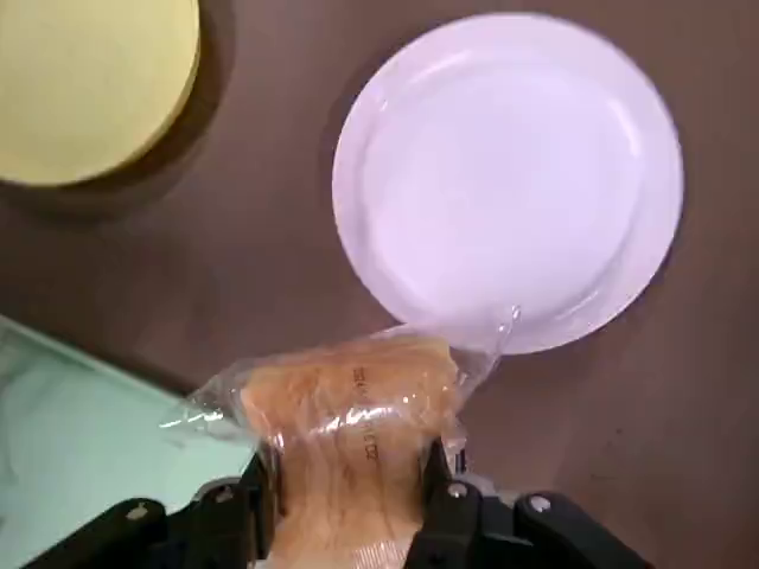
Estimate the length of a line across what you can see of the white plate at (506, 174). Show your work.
True span ≈ 18.8 cm
Opposite edges: (343, 130), (675, 228)
Span in the image = √((675 - 343)² + (228 - 130)²) = 346 px
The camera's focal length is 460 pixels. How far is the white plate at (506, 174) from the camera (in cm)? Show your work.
Depth = focal length · true span / span in the image = 460 · 18.8 / 346 = 25.0 cm
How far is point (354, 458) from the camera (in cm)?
14.8
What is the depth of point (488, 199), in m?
0.266
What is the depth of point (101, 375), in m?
0.277
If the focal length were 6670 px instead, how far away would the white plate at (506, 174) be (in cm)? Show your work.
Depth = focal length · true span / span in the image = 6670 · 18.8 / 346 = 362.4 cm
